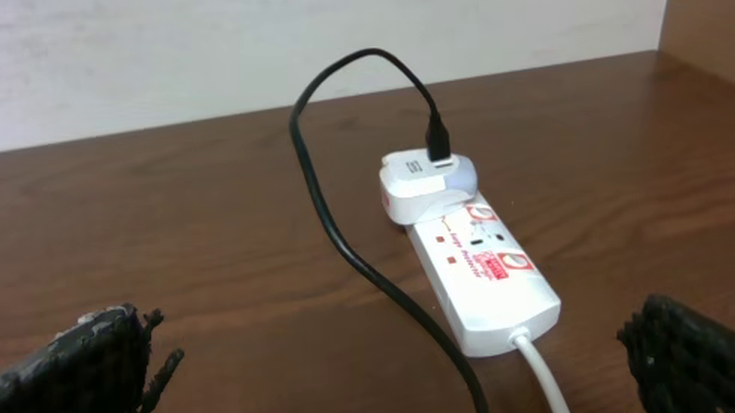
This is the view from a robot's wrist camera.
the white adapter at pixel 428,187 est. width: 0.068 m.
